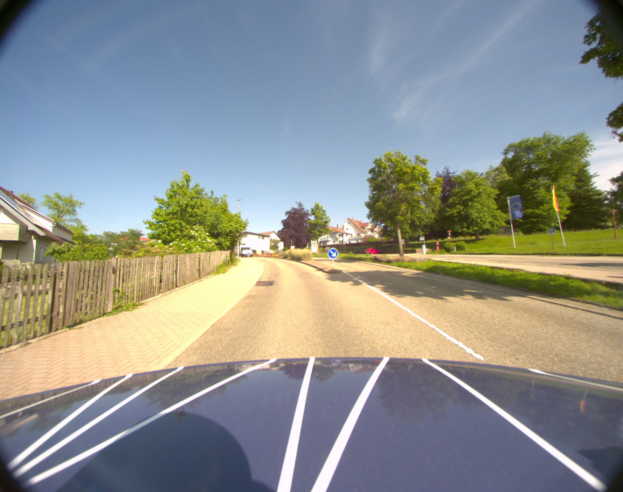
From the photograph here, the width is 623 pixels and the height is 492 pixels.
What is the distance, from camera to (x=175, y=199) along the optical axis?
13.0 m

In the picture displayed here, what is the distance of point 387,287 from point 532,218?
192ft

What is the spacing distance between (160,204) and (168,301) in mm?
9758

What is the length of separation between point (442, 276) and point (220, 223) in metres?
13.2

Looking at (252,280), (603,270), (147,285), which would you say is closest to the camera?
(147,285)

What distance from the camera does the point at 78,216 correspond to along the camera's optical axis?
4958 cm

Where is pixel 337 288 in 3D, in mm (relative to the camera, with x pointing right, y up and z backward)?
(966, -1570, -8683)

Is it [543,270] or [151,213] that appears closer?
[543,270]

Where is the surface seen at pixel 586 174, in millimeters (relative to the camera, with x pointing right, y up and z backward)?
(72559, 19552, -57910)

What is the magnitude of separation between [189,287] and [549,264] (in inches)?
898

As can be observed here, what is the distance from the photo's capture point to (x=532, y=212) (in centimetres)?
4629

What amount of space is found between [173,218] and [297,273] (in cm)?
937

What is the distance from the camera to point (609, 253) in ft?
64.0

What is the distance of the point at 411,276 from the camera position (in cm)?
1118

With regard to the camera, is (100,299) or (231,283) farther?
(231,283)

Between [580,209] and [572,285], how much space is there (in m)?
79.1

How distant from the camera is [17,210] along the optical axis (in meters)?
20.9

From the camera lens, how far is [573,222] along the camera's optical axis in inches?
2250

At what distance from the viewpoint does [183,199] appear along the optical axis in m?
13.5

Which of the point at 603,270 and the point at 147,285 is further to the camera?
the point at 603,270

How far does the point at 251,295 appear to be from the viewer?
25.8 feet

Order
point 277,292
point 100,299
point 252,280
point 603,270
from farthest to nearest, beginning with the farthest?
1. point 603,270
2. point 252,280
3. point 277,292
4. point 100,299

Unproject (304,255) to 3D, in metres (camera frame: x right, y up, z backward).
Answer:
(-0.86, -0.71, -21.89)
